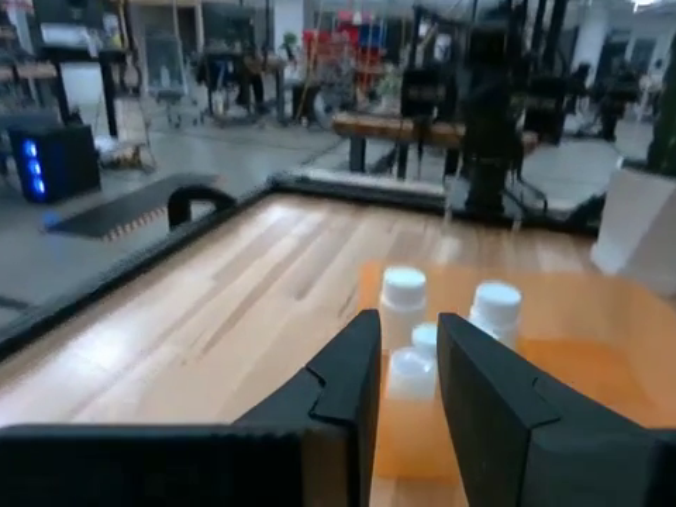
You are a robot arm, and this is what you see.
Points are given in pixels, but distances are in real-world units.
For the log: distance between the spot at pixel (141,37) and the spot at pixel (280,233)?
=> ~500.1 cm
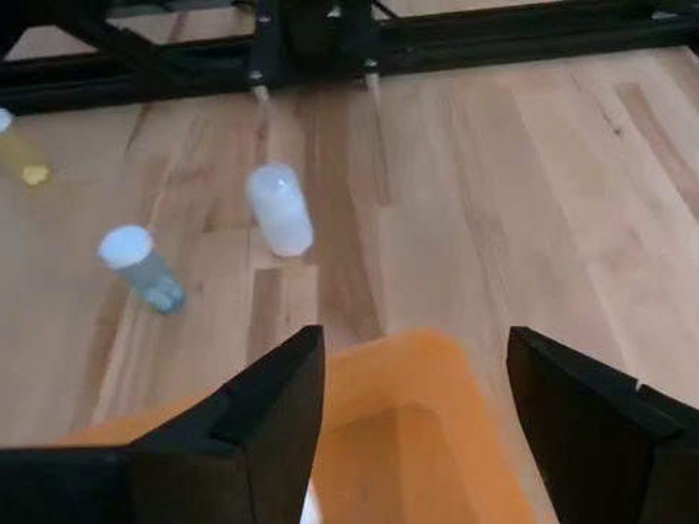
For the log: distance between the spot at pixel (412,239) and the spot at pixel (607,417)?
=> ~27.1 cm
